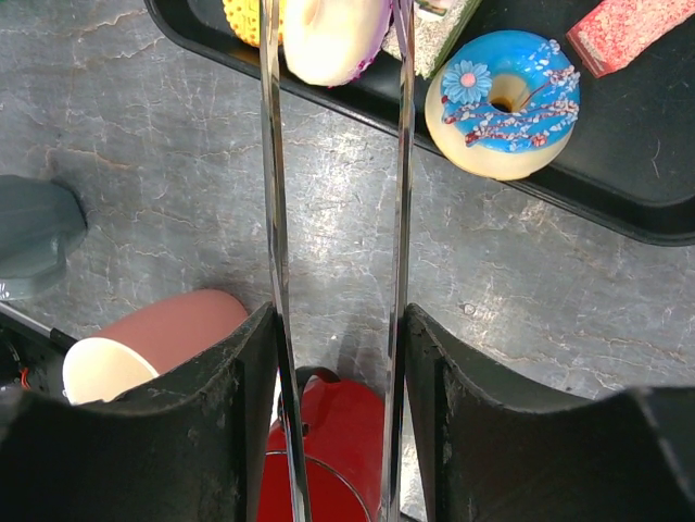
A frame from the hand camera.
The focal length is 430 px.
- hey, could you tell me where the yellow cake is compared to the gripper's fingertips? i'd like x, y, z in centimeters, with the camera's axes being x right, y down, z forward.
= -5.3, -15.5, 9.2
- Estimate the camera-relative 3D coordinates of the blue-iced doughnut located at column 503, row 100. Units: centimeters. Axes: x right, y down, z forward.
= 7.7, -7.9, 20.6
